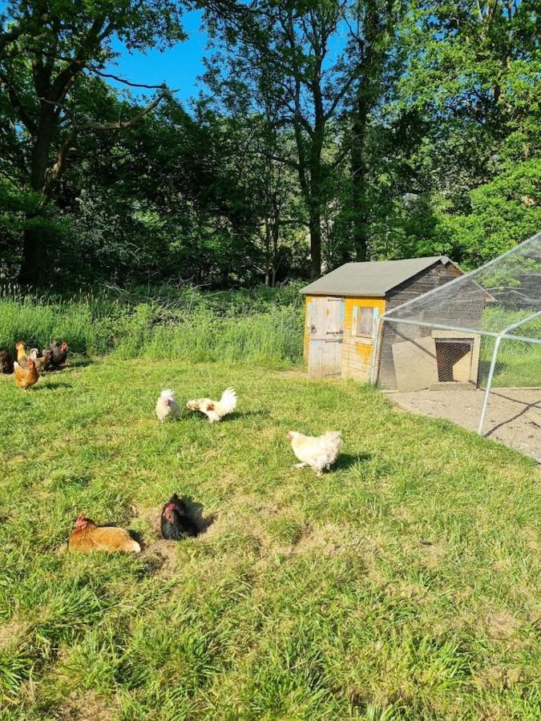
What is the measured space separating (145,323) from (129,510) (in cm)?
788

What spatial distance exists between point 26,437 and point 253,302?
9.53m

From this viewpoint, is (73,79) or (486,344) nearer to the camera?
(486,344)

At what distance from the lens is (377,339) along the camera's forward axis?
7805 mm

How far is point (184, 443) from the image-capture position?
183 inches

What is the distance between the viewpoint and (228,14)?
572 inches

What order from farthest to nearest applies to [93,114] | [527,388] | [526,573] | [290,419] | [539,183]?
[93,114], [539,183], [527,388], [290,419], [526,573]

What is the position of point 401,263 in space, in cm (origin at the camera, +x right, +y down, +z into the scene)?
(276, -206, 883)

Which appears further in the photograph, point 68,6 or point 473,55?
point 473,55

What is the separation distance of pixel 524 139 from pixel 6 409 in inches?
595

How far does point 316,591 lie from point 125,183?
53.0 ft

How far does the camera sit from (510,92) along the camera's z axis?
40.8 feet

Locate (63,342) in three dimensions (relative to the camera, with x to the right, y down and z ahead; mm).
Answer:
(-4575, -399, 9250)

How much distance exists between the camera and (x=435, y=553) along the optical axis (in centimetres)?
294

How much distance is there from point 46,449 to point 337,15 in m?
20.3

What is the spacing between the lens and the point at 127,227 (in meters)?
15.6

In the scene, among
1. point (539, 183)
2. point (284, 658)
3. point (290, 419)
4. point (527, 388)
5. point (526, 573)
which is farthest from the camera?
point (539, 183)

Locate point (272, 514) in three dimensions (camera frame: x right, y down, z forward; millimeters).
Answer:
(19, 1230, 3332)

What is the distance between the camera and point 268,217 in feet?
58.5

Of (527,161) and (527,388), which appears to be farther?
(527,161)

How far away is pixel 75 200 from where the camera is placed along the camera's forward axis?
15.2 metres

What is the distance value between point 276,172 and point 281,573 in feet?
58.2

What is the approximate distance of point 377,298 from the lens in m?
7.85
